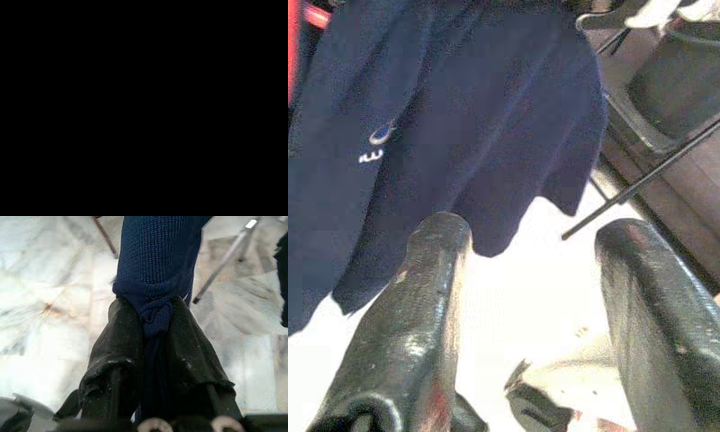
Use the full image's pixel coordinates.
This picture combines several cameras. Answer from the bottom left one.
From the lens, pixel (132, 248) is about 2.8 in away.
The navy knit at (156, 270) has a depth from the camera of 2.8 in.
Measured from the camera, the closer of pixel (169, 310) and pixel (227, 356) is pixel (169, 310).
